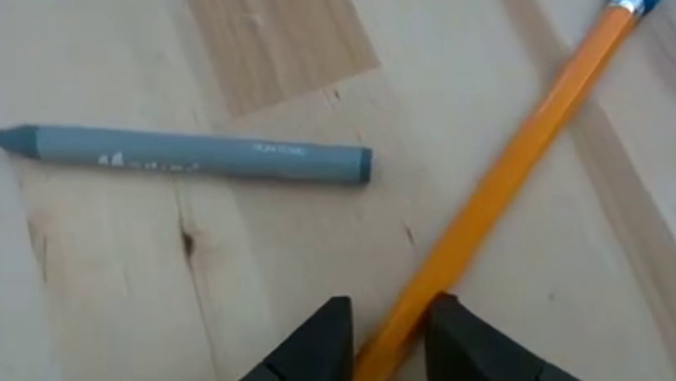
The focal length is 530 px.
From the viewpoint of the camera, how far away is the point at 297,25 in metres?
0.099

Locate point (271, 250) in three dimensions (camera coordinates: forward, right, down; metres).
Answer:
(0.089, -0.011, 0.010)

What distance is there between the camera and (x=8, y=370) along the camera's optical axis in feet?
0.278

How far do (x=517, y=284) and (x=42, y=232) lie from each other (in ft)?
0.269

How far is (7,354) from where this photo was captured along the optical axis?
3.36 inches

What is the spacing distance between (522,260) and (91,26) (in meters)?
0.088

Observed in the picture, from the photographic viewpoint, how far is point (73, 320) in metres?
0.087

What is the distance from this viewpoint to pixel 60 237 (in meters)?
0.090

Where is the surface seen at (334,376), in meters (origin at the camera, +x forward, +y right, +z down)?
(0.069, 0.000, 0.025)

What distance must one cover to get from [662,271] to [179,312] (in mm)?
83

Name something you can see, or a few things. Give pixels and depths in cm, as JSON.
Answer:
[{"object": "orange pencil", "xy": [519, 146], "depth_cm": 9.2}, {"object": "grey crayon", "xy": [180, 154], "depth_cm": 9.0}]

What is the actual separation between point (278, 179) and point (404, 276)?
0.027m

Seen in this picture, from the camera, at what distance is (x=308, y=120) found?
95mm

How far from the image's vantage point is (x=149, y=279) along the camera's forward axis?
0.088 metres

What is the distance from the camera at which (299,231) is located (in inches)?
3.55
